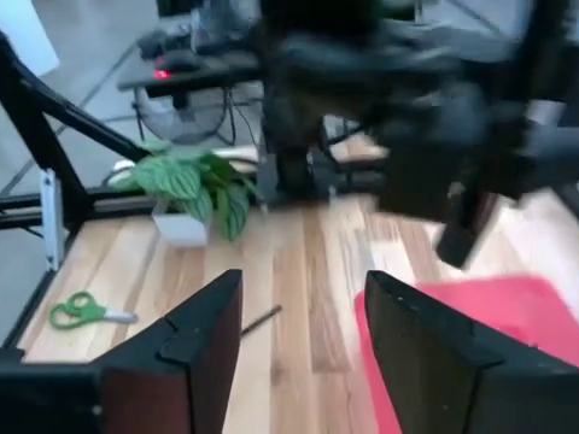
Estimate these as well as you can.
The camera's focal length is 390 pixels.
How far is the spot at pixel column 60, row 341 from where the picture was taken, in cm?
Answer:
I'd say 46.6 cm.
Is the spot at pixel column 28, row 53 less than 200 cm out from the lens?
Answer:
No.
Calculate the distance from the spot at pixel column 28, row 53 to the spot at pixel column 145, row 341. Report lengths in cm.
Answer:
Roughly 486.7 cm.
The spot at pixel column 491, row 116 is how far from the spot at pixel column 60, row 341, in cm?
Answer:
About 51.1 cm, straight-line.
What distance is the spot at pixel column 145, row 341 from the camera at, in cm?
Answer:
Around 6.5 cm.
